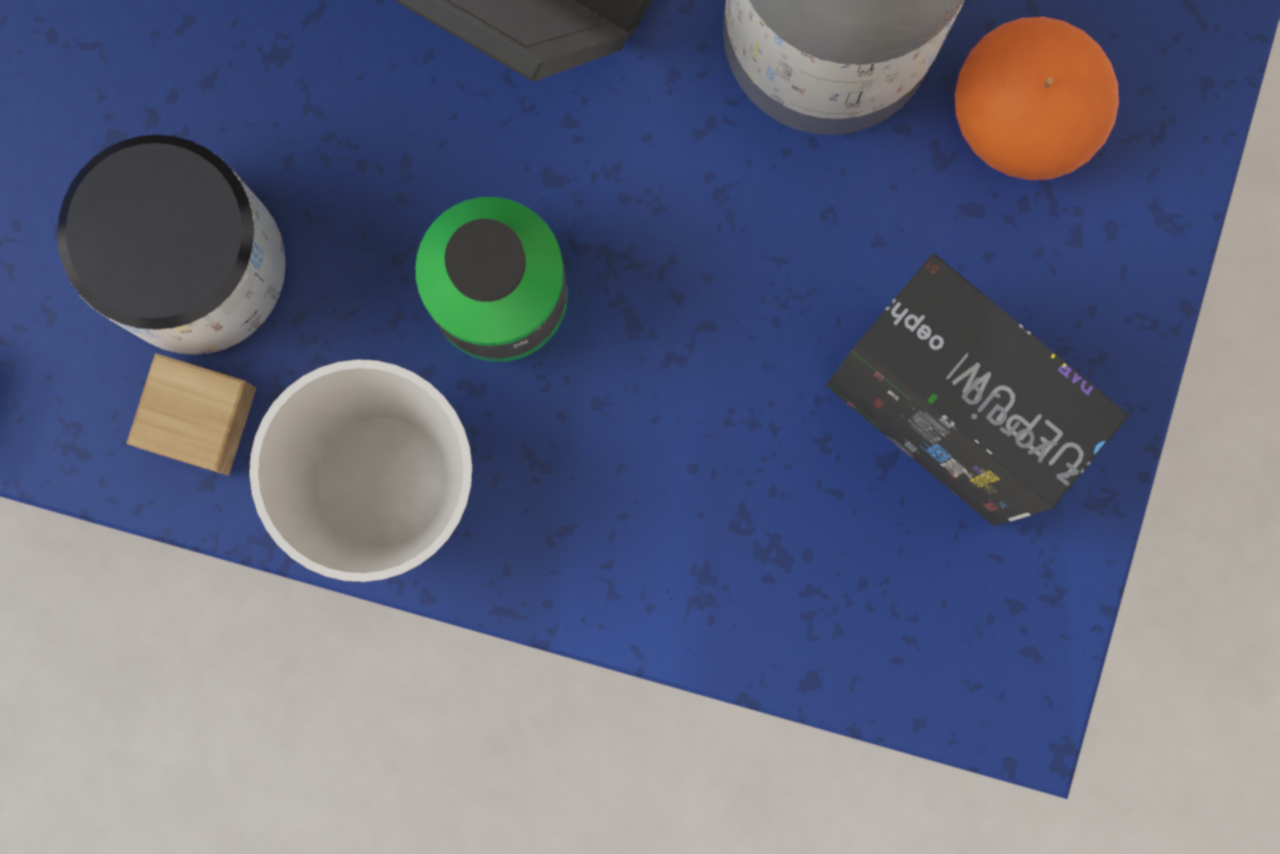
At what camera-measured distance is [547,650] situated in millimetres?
1244

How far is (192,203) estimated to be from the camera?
3.754 feet

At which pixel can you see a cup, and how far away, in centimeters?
(360, 470), 124.4 centimeters

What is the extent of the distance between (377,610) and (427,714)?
0.249ft

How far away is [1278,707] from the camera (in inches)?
78.88

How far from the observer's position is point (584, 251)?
1.25m

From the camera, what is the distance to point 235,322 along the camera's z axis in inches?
47.19

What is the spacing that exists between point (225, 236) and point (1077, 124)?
33.6cm

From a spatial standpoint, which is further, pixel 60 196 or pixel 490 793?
pixel 490 793

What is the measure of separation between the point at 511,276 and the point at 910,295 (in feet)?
0.51

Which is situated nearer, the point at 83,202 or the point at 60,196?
the point at 83,202

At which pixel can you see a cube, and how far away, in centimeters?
(191, 414), 121.2 centimeters

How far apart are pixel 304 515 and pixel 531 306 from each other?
13.0 cm

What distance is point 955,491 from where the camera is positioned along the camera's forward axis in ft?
4.06

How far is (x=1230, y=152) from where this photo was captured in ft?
4.12

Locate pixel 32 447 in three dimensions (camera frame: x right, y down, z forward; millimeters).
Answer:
(-248, 8, 1248)

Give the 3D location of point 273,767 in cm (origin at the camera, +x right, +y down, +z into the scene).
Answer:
(-24.0, 22.3, 200.1)

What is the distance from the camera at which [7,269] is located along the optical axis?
4.112 ft

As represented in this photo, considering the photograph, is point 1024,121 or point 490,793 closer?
point 1024,121
